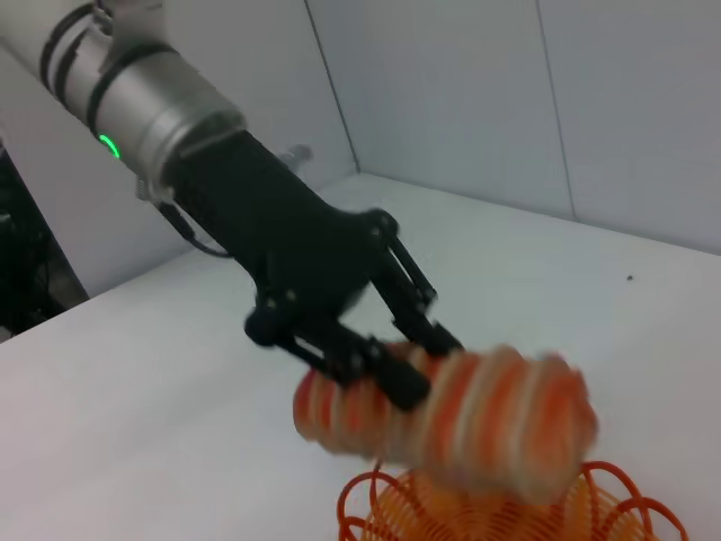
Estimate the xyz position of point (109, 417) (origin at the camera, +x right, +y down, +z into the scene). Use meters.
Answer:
(-0.234, 0.132, 0.623)

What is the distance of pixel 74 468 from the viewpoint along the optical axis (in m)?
0.565

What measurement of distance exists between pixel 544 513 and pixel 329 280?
16.8 cm

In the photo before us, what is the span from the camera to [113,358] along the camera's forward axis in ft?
2.399

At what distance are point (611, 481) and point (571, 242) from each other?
30.3 centimetres

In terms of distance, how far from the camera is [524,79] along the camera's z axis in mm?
637

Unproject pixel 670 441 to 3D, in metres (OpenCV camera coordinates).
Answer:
(0.174, 0.097, 0.396)

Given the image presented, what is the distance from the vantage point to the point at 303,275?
0.281 meters

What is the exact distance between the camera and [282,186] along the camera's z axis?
0.988 ft

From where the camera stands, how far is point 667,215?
579 millimetres

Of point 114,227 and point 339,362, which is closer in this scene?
point 339,362

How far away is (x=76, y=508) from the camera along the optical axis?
0.515 metres

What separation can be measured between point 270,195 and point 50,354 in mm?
610

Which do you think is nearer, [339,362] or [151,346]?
[339,362]

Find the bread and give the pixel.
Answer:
[486,417]

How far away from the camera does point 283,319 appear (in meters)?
0.276

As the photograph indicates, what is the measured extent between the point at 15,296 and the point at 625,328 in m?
1.267

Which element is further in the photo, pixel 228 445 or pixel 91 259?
pixel 91 259
